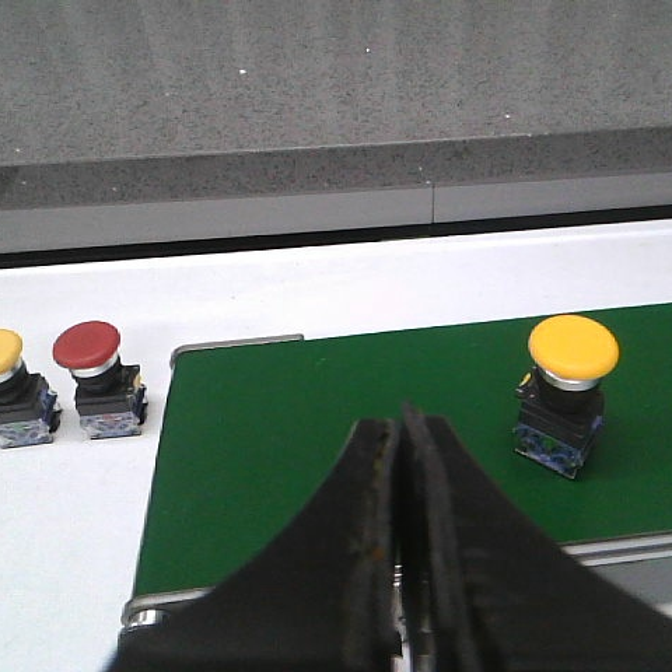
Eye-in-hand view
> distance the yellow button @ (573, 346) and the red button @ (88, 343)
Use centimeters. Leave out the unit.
28.2
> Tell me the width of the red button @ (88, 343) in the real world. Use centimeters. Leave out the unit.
3.8
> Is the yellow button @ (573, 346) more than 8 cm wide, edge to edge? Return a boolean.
False
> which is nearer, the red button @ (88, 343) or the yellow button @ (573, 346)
yellow button
